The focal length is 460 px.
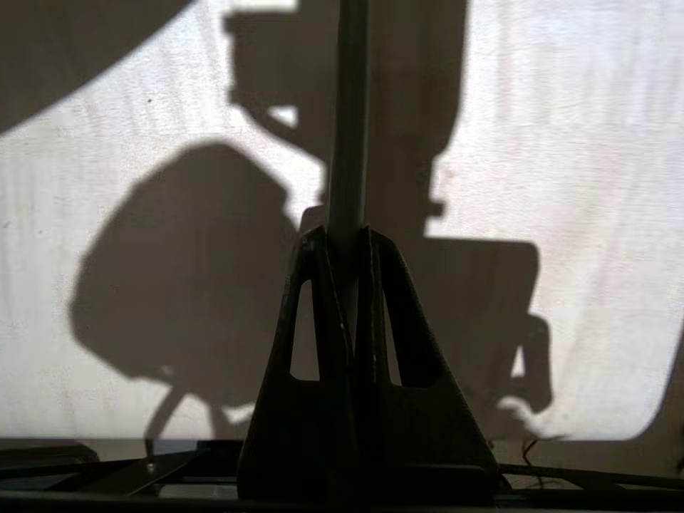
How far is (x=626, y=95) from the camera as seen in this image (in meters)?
0.12

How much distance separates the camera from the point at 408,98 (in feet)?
0.40

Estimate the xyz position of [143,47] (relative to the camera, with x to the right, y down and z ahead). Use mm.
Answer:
(-51, -54, 115)

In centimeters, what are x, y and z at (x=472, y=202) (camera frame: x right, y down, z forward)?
(3.6, -1.5, 13.2)

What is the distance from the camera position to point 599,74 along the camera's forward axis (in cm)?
12.1

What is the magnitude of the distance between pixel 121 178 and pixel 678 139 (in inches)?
5.95

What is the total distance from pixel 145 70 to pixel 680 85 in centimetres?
13.7

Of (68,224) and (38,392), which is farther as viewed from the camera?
(38,392)

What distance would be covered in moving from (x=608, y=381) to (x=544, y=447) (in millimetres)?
33

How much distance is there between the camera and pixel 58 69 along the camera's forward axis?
4.59 inches

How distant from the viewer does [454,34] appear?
116 mm

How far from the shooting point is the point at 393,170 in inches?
5.05

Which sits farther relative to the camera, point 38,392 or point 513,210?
point 38,392

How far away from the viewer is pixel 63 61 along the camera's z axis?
116 mm

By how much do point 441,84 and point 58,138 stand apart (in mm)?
105

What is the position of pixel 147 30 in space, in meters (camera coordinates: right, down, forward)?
(-0.050, -0.057, 0.113)

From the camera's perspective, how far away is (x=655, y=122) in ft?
0.41

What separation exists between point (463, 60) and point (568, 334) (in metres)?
0.09

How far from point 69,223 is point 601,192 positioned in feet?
0.50

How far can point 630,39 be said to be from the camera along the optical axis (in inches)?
4.66
